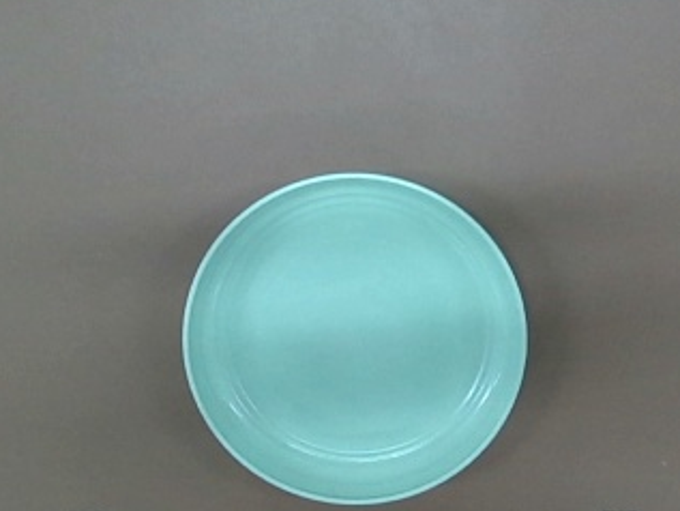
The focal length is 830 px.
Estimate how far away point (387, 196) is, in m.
0.482
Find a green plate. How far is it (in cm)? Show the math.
Location: (357, 325)
Opposite edges: (183, 339), (526, 339)
Apparent size = 526 - 183 = 343 px
Actual size ~ 19.8 cm
Distance = focal length * actual size / apparent size = 830 * 19.8 / 343 = 47.9 cm
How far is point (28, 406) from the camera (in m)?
0.508
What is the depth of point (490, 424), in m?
0.491
